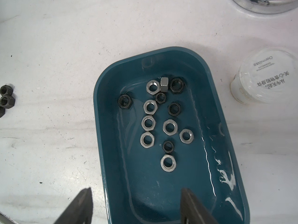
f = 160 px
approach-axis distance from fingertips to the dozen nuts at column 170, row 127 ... 0.158 m.
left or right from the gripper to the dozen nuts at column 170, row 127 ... Right.
